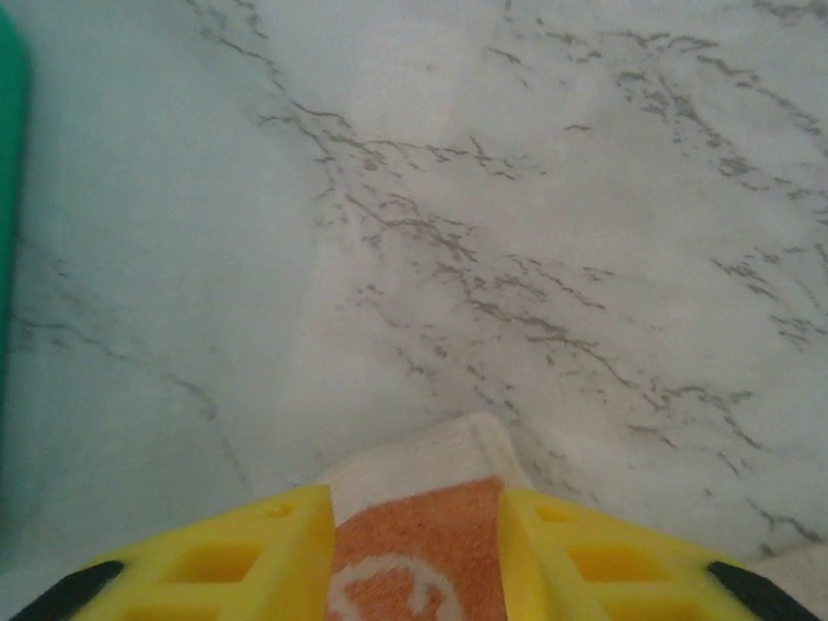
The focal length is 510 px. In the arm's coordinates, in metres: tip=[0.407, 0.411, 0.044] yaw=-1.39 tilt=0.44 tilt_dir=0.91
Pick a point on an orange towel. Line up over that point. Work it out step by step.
Orange towel: at (415, 559)
Where the gripper would land: (449, 460)
Gap right in the image ≈ -0.008 m
Gap up in the image ≈ -0.026 m
Image right, in the arm's axes = (cos(yaw), sin(yaw)) = (cos(-1.39), sin(-1.39)) = (0.180, -0.984)
Image up, in the arm's axes = (-sin(yaw), cos(yaw)) = (0.984, 0.180)
Move = gap right · image right + gap up · image up = -0.008 · (0.180, -0.984) + (-0.026) · (0.984, 0.180) = (-0.027, 0.003) m
Target = tip + move = (0.407, 0.411) + (-0.027, 0.003) = (0.380, 0.414) m
Distance to move = √((-0.027)² + 0.003²) = 0.027 m
Already lined up (within 0.02 m)? 0.027 ≥ 0.02, so no
